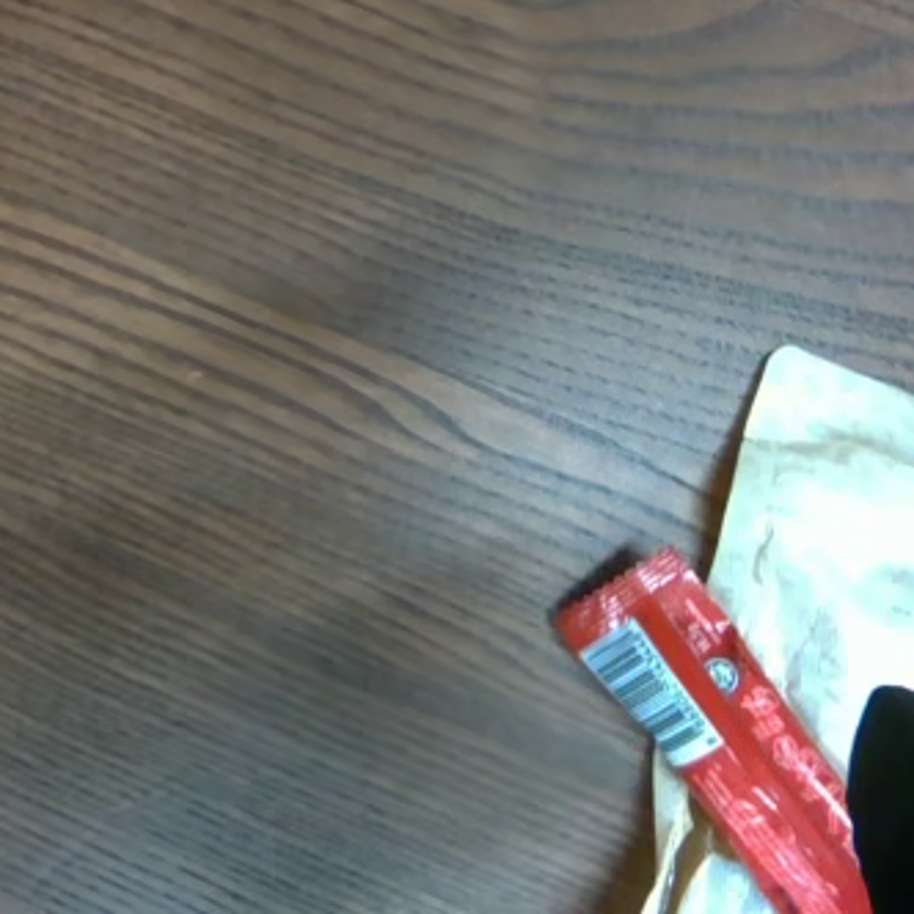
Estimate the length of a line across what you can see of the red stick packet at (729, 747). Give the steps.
Actual span ≈ 2.8 cm
Opposite edges: (686, 782), (783, 705)
Span in pixels = √((783 - 686)² + (782 - 705)²) = 124 px
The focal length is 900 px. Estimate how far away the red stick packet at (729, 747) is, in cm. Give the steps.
Depth = focal length · actual span / span in pixels = 900 · 2.8 / 124 = 20.3 cm
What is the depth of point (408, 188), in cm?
22.7
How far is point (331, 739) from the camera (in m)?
0.22
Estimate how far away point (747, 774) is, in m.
0.20
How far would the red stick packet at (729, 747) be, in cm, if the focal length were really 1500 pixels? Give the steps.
Depth = focal length · actual span / span in pixels = 1500 · 2.8 / 124 = 33.9 cm
